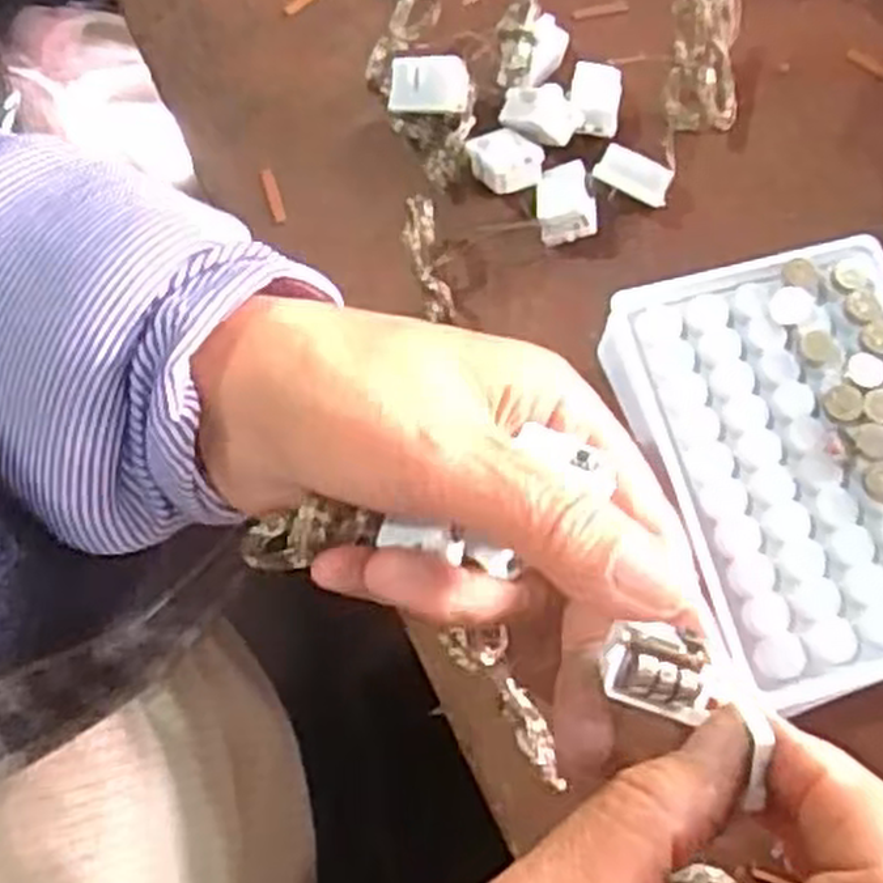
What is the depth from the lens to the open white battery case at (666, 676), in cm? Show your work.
Opposite edges: (600, 676), (715, 676)
True span across the view: about 2.7 cm
Apparent span = 715 - 600 = 115 px
Focal length: about 1000 px
Distance = focal length * true span / apparent span = 1000 * 2.7 / 115 = 23.5 cm
